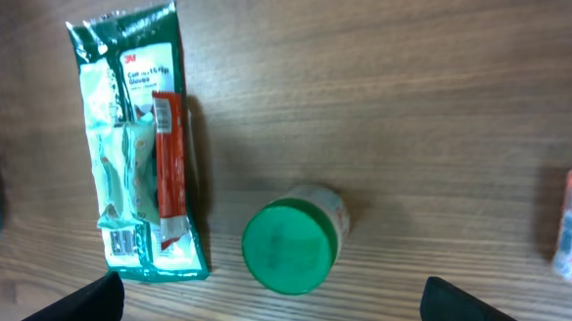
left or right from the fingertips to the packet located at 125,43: left
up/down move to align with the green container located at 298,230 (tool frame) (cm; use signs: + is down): 5.0
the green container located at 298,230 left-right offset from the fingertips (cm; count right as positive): 1.7
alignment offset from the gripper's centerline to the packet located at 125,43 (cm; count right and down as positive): (-15.3, -6.0)
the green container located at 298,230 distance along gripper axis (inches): 4.2
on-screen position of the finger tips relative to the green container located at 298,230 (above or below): below
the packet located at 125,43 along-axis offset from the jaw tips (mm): 281
